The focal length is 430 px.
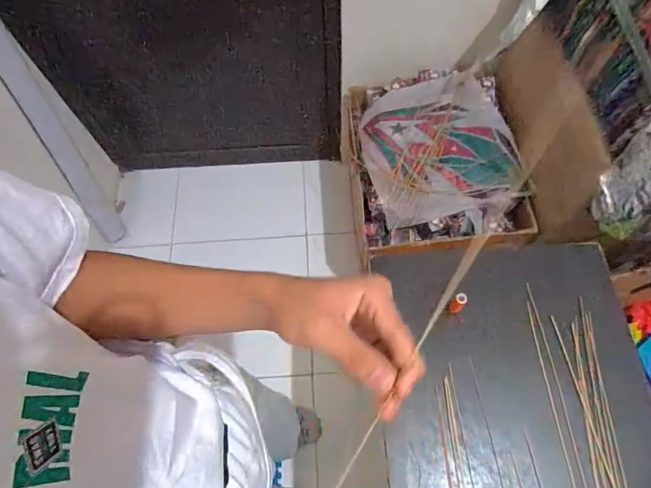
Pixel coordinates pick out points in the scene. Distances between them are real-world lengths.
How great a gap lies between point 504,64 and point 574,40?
0.523 feet

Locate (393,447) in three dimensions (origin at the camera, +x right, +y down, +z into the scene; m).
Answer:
(0.100, 0.301, 0.638)

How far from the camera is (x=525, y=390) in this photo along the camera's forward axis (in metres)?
0.65

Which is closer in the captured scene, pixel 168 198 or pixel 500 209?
pixel 500 209

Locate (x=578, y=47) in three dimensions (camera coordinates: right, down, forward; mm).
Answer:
(524, -408, 897)

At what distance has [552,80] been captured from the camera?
3.195 feet

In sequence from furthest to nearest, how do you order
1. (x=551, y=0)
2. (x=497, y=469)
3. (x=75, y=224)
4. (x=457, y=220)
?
(x=457, y=220) > (x=551, y=0) > (x=497, y=469) > (x=75, y=224)

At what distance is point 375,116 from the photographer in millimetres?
1239

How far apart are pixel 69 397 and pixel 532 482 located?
23.78 inches

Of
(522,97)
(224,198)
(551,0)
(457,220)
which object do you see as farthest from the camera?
(224,198)

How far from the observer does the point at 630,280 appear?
3.533 ft

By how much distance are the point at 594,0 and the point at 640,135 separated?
29.9 centimetres

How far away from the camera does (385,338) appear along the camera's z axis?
30.1 cm

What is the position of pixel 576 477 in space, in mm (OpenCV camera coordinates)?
(336, 313, 578)

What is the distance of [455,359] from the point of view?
2.239ft

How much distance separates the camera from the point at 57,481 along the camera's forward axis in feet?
0.75

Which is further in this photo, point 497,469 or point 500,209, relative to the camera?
point 500,209

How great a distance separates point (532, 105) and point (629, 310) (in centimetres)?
68.5

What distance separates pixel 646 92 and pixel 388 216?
0.57 meters

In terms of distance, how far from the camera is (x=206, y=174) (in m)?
1.80

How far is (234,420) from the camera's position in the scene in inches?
18.90

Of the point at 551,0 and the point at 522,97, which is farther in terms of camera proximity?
the point at 522,97

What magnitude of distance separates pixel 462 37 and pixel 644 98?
2.365 feet
